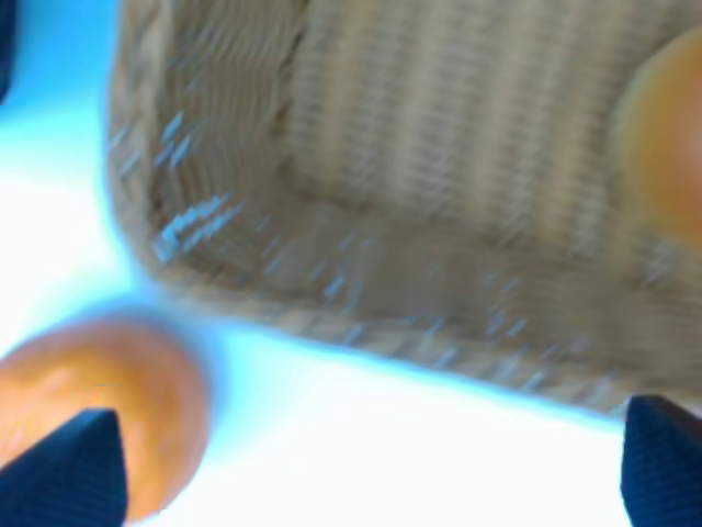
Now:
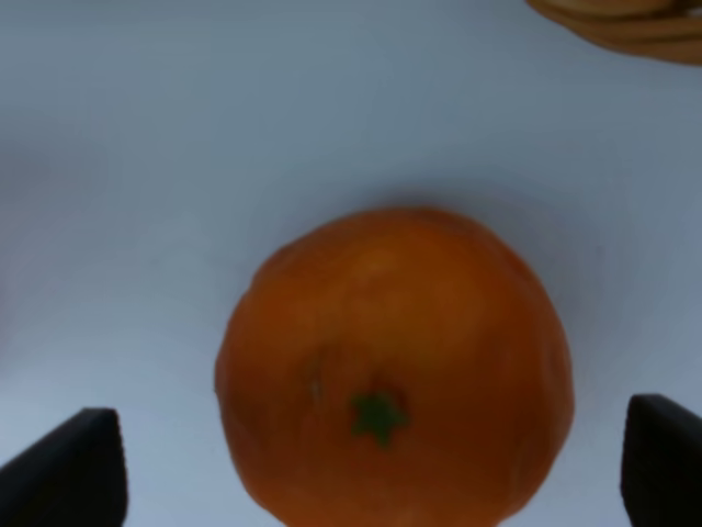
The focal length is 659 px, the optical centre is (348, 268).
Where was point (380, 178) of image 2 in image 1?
[117, 275]
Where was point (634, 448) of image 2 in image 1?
on the gripper
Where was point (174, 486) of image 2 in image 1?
out of view
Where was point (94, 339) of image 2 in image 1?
out of view
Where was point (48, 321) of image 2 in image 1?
out of view
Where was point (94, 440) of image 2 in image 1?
on the gripper
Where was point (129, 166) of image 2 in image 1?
out of view
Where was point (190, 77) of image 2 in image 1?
out of view
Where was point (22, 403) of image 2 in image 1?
out of view
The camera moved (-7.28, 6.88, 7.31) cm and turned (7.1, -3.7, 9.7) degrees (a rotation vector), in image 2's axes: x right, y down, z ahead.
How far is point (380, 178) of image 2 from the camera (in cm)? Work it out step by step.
Match in image 1: (117, 275)
Lens distortion: small
Without the rotation = (117, 275) rotated by (-7.1, 3.7, -9.7) degrees = (172, 391)
Parallax in y = 391 - 178 = 213 px
Pixels from centre = 391 - 268 = 123 px
Depth = (focal length * move down - pixels from centre * move ahead) / parallax = (659 * 6.88 - 123 * 7.31) / 213 = (4533.92 - 899.13) / 213 = 3634.79 / 213 = 17.1 cm
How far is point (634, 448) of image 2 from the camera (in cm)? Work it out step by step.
Match in image 1: it moves with the camera, so can't triangulate
Depth ~ 11.4 cm
